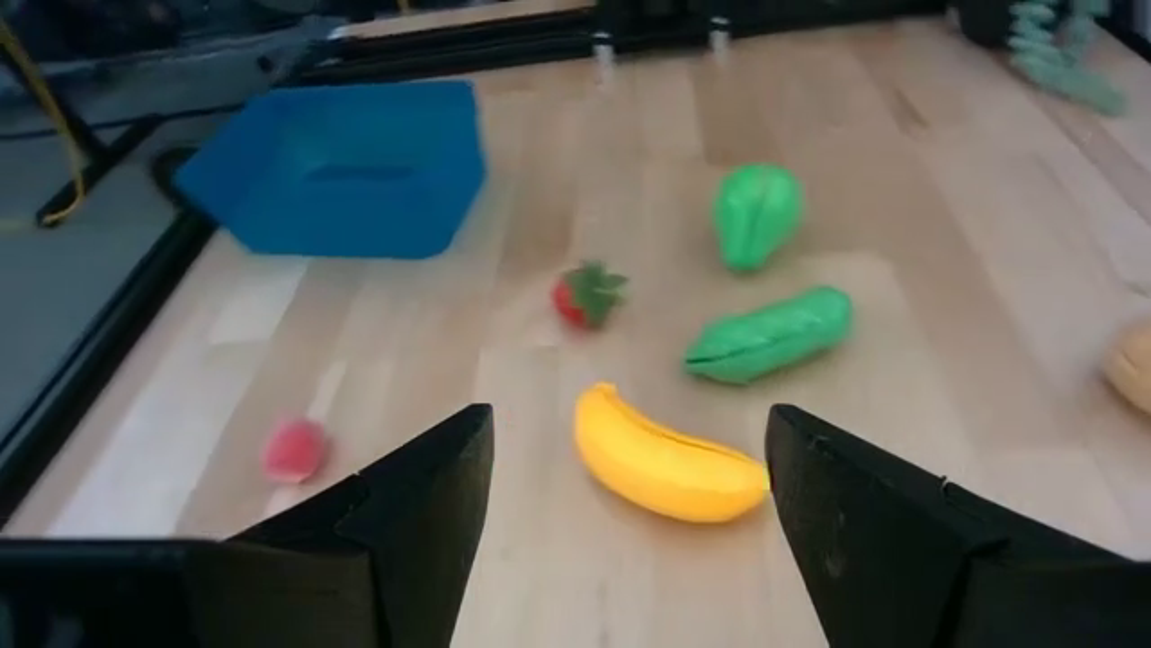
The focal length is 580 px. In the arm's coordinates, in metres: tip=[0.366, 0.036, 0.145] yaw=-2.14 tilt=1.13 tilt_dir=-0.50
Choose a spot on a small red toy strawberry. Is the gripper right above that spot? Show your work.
Small red toy strawberry: pixel (585, 294)
Spot straight below the gripper: below the image
Error right in the image ≈ -0.025 m
Error up in the image ≈ 0.172 m
Image right, in the arm's axes = (cos(yaw), sin(yaw)) = (cos(-2.14), sin(-2.14)) = (-0.539, -0.842)
Image up, in the arm's axes = (-sin(yaw), cos(yaw)) = (0.842, -0.539)
Move = error right × image right + error up × image up = -0.025 × (-0.539, -0.842) + 0.172 × (0.842, -0.539) = (0.158, -0.072) m
Goal = tip + move = (0.366, 0.036) + (0.158, -0.072) = (0.524, -0.036) m
Length of the move = √(0.158² + (-0.072)²) = 0.174 m
Lined up (within 0.02 m)? 0.174 ≥ 0.02, so no
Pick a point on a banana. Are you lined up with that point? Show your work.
Banana: pixel (680, 476)
Spot straight below the gripper: below the image
Error right in the image ≈ 0.013 m
Error up in the image ≈ 0.059 m
Image right, in the arm's axes = (cos(yaw), sin(yaw)) = (cos(-2.14), sin(-2.14)) = (-0.539, -0.842)
Image up, in the arm's axes = (-sin(yaw), cos(yaw)) = (0.842, -0.539)
Move = error right × image right + error up × image up = 0.013 × (-0.539, -0.842) + 0.059 × (0.842, -0.539) = (0.043, -0.043) m
Goal = tip + move = (0.366, 0.036) + (0.043, -0.043) = (0.409, -0.007) m
Length of the move = √(0.043² + (-0.043)²) = 0.061 m
Lined up (within 0.02 m)? 0.061 ≥ 0.02, so no
